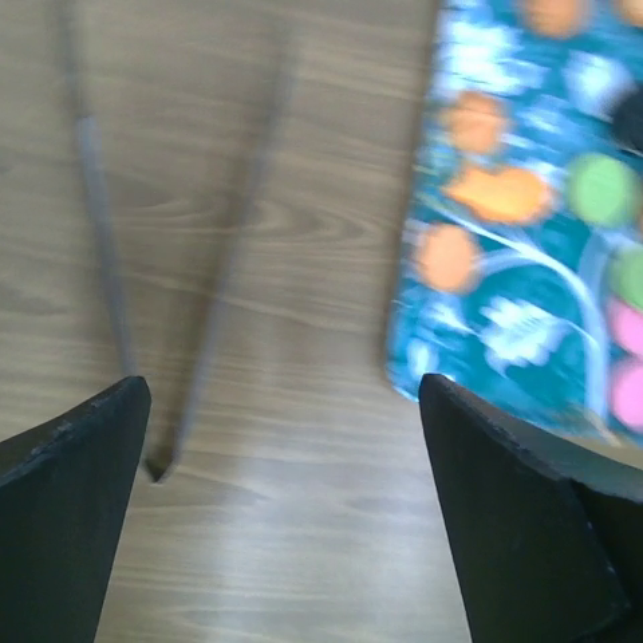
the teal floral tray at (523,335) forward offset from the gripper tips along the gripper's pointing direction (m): 0.12
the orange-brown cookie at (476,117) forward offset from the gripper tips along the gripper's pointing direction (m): 0.22
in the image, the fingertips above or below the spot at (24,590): above
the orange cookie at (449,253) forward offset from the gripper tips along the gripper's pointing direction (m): 0.15
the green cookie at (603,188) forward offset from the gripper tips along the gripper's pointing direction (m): 0.19
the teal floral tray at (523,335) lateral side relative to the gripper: right
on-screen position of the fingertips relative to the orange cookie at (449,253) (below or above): below
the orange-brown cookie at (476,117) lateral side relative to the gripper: right
